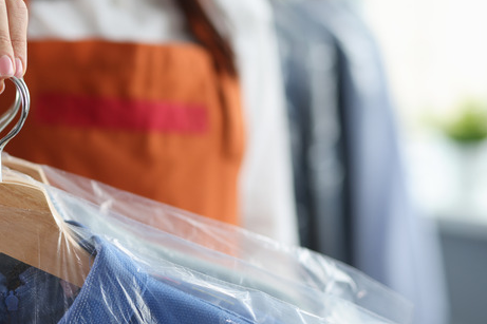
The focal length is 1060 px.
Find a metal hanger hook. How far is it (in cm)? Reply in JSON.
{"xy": [1, 120], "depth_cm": 77.2}
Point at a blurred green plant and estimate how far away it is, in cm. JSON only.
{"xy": [473, 124], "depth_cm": 226.4}
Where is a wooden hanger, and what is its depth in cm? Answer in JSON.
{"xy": [2, 227], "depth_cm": 77.5}
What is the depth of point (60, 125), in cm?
119.8
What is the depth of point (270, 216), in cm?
136.8
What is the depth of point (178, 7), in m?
1.296
